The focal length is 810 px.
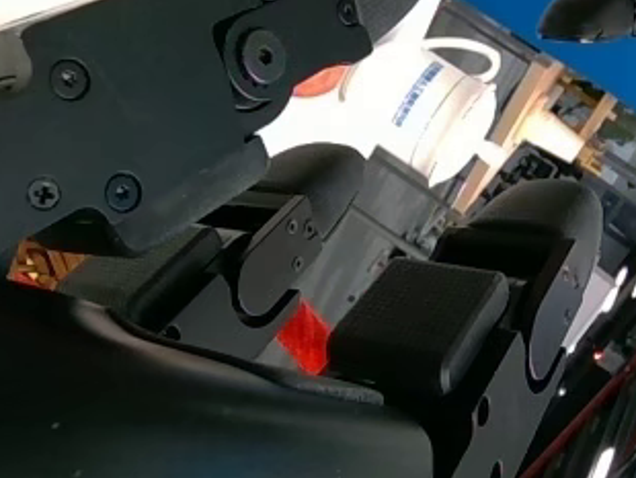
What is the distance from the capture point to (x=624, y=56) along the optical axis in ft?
3.738

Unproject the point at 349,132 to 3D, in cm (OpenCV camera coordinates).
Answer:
(2.9, -9.4, 71.5)

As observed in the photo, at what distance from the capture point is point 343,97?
621 millimetres

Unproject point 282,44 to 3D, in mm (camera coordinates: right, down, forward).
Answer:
(-4, -21, 89)

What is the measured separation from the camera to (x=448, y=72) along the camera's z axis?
23.18 inches

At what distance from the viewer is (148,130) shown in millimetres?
79

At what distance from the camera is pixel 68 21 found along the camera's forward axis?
0.233ft

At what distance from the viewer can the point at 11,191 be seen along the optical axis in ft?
0.228

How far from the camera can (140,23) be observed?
76 millimetres

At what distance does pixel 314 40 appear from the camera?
0.093 meters

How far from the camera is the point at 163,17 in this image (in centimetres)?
7.7
